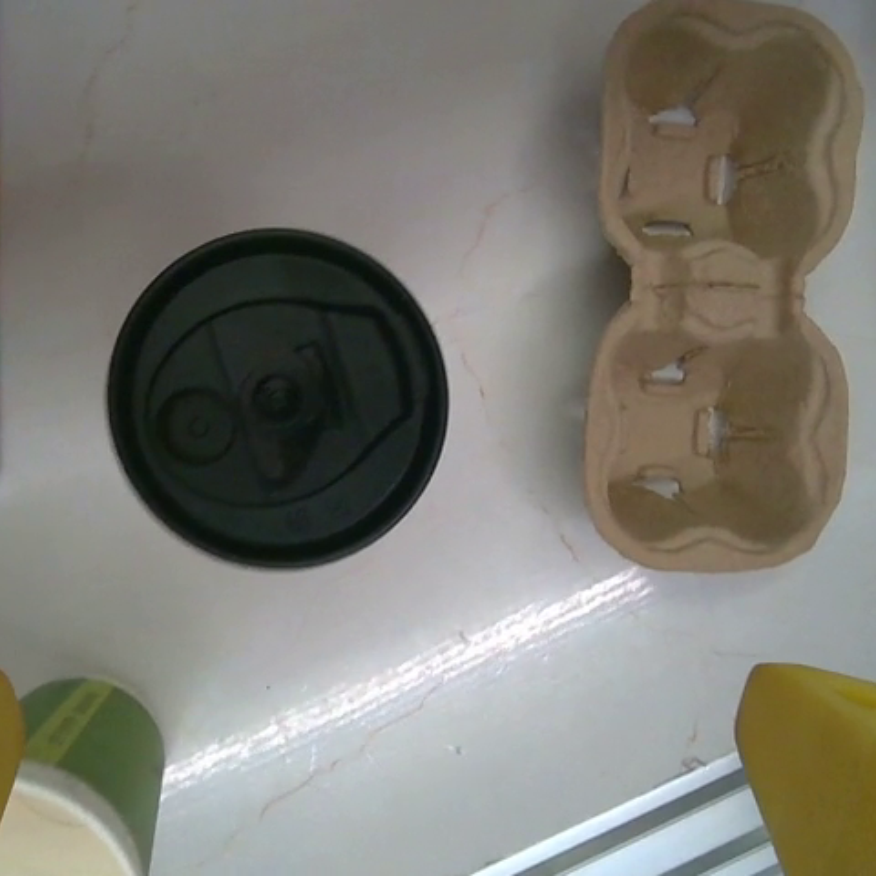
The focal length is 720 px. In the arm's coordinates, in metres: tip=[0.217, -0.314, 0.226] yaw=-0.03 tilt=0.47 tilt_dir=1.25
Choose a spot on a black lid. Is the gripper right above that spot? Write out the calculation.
Black lid: at (278, 391)
Going straight down, the gripper lands at: (326, 573)
Error right in the picture ≈ -0.011 m
Error up in the picture ≈ 0.046 m
Picture right, in the arm's axes = (cos(yaw), sin(yaw)) = (cos(-0.03), sin(-0.03)) = (1.000, -0.030)
Picture up, in the arm's axes = (-sin(yaw), cos(yaw)) = (0.030, 1.000)
Move = error right × picture right + error up × picture up = -0.011 × (1.000, -0.030) + 0.046 × (0.030, 1.000) = (-0.010, 0.046) m
New position = tip + move = (0.217, -0.314) + (-0.010, 0.046) = (0.207, -0.268) m
Length of the move = √((-0.010)² + 0.046²) = 0.047 m
Lined up (within 0.02 m)? 0.047 ≥ 0.02, so no
